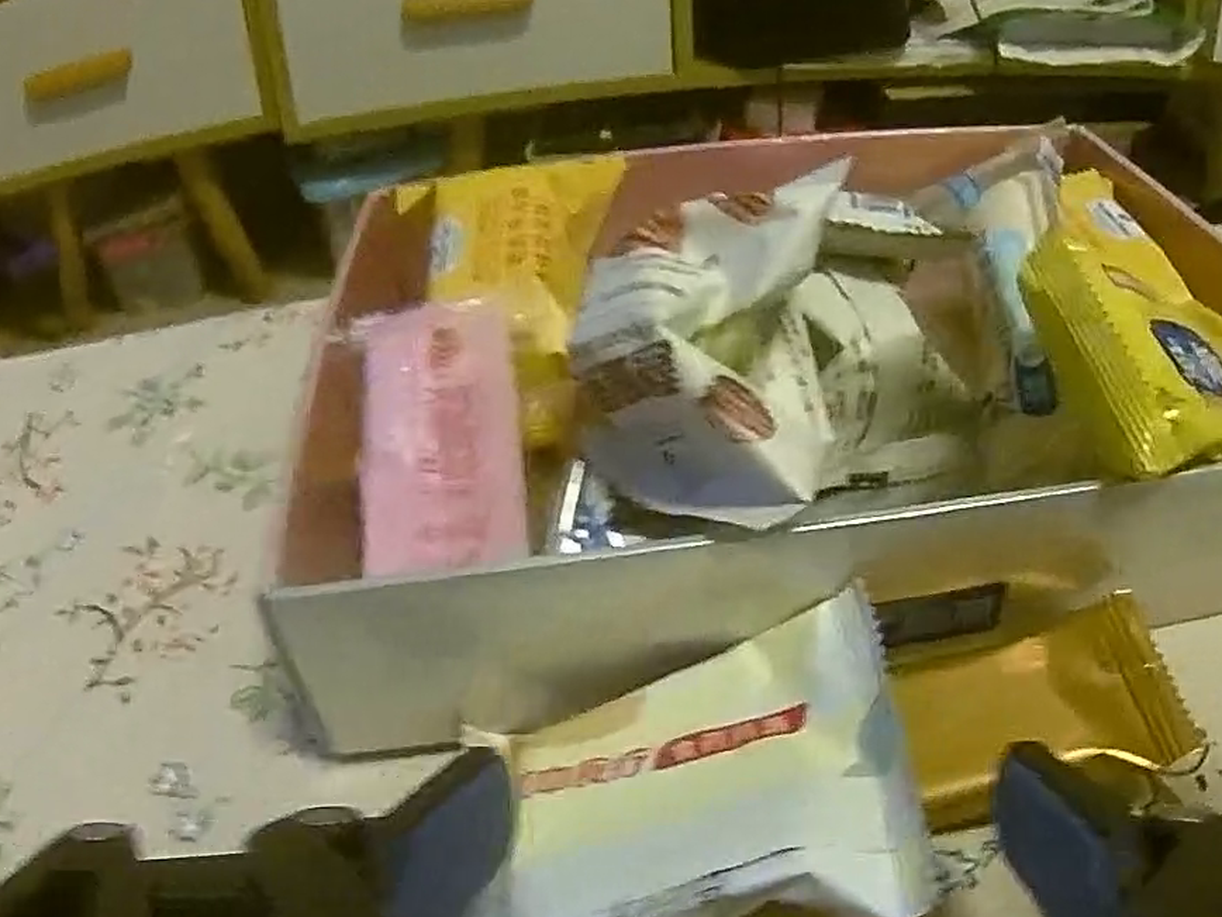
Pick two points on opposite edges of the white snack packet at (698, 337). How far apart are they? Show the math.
Actual size: about 4.8 cm
Endpoints: (573, 328), (808, 345)
Size in pixels = sqrt((808 - 573)^2 + (345 - 328)^2) = 236 px
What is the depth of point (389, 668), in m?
0.190
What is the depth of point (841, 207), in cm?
24.2
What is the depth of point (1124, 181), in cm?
32.9
